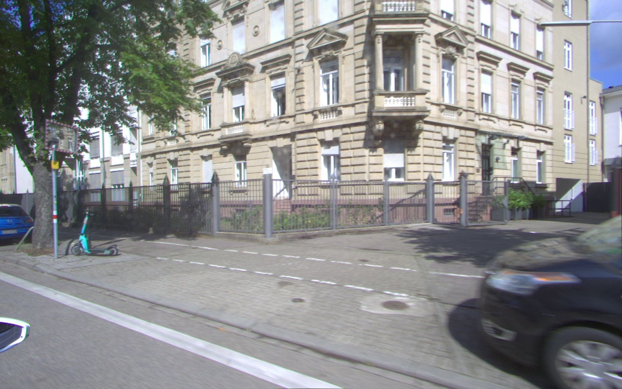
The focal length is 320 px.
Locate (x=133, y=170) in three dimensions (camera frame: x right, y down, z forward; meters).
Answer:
(-14.27, -2.28, 25.58)

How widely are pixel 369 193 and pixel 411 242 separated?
5.34 meters

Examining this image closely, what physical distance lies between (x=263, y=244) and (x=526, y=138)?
1782 centimetres

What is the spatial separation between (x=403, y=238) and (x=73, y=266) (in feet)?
29.8

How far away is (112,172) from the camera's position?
88.8 ft

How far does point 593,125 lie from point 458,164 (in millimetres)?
16633

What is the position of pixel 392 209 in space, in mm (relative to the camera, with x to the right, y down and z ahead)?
(3687, 404, 14541)

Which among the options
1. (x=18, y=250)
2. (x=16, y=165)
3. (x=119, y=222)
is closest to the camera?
(x=18, y=250)

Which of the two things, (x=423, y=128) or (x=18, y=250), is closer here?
(x=18, y=250)

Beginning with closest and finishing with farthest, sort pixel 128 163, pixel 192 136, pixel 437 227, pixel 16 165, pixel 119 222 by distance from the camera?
pixel 437 227, pixel 119 222, pixel 192 136, pixel 128 163, pixel 16 165

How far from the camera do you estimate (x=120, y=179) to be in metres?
26.4

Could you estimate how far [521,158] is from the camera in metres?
19.2

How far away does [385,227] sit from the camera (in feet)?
42.0

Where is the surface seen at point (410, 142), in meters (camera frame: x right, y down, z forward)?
(4.53, -2.53, 14.45)

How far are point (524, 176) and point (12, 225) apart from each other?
81.8 ft

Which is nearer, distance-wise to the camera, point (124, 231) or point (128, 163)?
point (124, 231)

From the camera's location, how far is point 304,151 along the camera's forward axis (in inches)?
644

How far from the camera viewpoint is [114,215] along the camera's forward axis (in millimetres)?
15611

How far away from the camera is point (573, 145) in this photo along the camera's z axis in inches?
877

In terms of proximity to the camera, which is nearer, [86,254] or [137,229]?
[86,254]

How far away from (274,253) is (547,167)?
2054 cm

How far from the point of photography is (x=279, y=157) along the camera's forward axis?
736 inches

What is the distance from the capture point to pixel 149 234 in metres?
13.0
